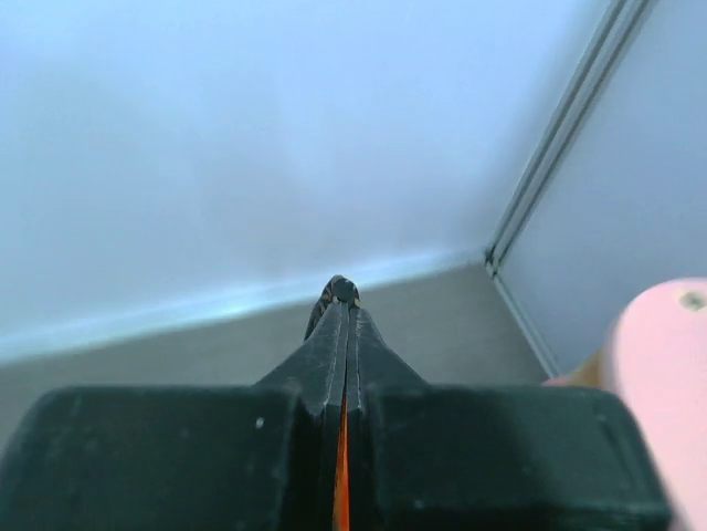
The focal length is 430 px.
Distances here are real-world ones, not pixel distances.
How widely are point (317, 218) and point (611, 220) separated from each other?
38.1 cm

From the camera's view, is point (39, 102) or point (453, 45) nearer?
point (39, 102)

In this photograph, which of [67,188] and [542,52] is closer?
[67,188]

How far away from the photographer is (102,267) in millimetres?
547

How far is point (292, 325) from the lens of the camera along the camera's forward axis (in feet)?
2.169

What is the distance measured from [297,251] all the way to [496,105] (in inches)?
13.05

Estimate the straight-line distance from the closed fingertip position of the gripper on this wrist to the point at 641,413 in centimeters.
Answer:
19.5

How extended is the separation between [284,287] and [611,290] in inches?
18.37

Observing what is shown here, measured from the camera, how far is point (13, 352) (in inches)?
23.86

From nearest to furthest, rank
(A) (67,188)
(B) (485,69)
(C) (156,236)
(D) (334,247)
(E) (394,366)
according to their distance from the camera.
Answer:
(E) (394,366)
(A) (67,188)
(B) (485,69)
(C) (156,236)
(D) (334,247)

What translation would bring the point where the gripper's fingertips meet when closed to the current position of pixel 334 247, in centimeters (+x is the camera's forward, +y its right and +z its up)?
(50.7, -2.9, 4.5)

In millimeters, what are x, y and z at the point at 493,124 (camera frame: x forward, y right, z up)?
(553, 177, 180)

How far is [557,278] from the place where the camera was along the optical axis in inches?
25.74

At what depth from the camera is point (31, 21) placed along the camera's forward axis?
331 millimetres

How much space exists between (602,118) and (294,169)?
1.257 feet

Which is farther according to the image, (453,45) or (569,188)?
(569,188)

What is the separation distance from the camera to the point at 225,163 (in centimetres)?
48.1

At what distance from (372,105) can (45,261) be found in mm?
429

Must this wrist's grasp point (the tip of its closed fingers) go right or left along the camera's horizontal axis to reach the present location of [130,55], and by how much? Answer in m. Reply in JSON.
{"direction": "left", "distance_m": 0.190}

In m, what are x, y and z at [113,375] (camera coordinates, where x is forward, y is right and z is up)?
(0.594, -0.335, -0.153)

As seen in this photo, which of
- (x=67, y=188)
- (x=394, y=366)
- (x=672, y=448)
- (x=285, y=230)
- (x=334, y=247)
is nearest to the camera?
(x=394, y=366)

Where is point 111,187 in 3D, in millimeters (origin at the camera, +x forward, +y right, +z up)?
(462, -263, 83)

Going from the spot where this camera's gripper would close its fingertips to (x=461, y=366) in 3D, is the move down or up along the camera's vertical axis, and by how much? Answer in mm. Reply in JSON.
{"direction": "down", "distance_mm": 132}

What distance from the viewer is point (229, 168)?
0.488 m

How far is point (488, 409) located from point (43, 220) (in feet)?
1.848

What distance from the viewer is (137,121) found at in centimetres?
41.4

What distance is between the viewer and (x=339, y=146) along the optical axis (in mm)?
510
